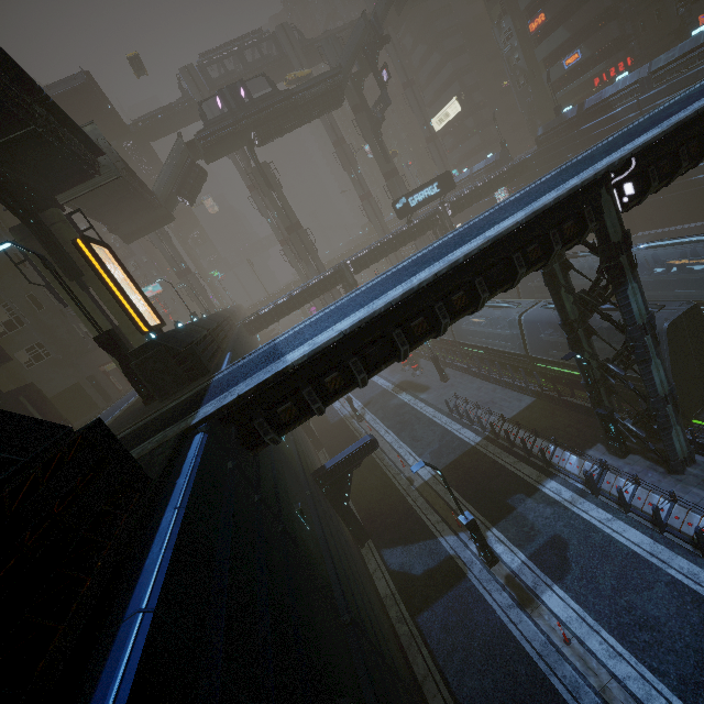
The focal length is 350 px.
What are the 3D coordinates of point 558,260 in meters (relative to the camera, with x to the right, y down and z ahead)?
(8.01, -3.57, 13.67)

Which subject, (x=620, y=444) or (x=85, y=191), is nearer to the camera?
(x=620, y=444)

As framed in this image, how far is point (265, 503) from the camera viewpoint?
303 inches

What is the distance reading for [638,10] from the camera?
36719mm

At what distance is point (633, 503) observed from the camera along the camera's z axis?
13.2 meters

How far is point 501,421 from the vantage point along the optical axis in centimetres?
2038

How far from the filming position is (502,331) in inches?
947

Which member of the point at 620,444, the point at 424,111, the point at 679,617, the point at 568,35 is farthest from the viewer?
the point at 424,111

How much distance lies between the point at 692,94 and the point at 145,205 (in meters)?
39.4

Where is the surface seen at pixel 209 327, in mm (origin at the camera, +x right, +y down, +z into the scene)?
(-7740, -1345, 19125)

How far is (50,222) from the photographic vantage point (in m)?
15.6

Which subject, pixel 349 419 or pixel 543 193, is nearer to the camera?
pixel 543 193

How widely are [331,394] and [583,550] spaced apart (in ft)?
38.2

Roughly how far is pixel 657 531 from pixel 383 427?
1772cm

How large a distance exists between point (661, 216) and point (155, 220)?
52214 mm

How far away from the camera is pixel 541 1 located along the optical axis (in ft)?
136

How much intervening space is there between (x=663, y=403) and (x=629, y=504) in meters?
3.99

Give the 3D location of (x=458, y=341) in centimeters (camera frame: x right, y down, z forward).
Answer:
(907, -89, 3006)

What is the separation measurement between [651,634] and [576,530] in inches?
147

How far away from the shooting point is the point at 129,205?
32.4 m

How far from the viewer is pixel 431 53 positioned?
205 feet

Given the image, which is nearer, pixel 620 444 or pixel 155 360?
pixel 155 360

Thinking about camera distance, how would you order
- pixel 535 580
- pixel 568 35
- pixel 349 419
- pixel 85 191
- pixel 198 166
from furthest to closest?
pixel 568 35 → pixel 198 166 → pixel 349 419 → pixel 85 191 → pixel 535 580
